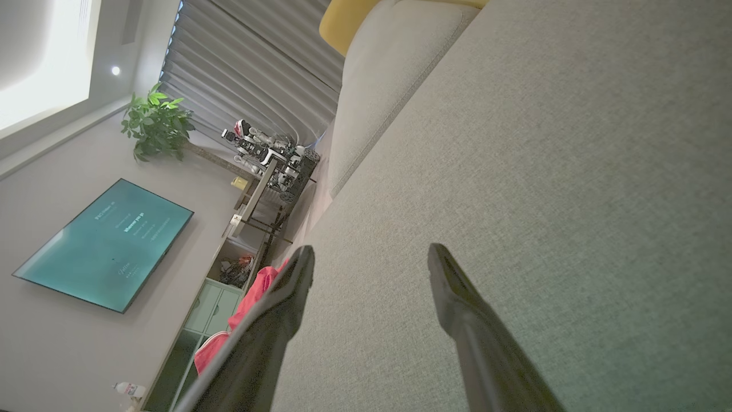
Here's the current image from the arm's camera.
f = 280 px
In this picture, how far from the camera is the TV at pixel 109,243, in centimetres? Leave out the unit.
210.4
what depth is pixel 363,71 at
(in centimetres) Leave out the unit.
102.5
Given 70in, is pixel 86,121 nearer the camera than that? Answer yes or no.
no
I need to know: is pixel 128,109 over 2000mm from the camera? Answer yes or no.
yes
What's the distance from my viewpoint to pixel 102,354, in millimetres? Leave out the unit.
1723
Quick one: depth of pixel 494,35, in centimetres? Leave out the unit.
28.6
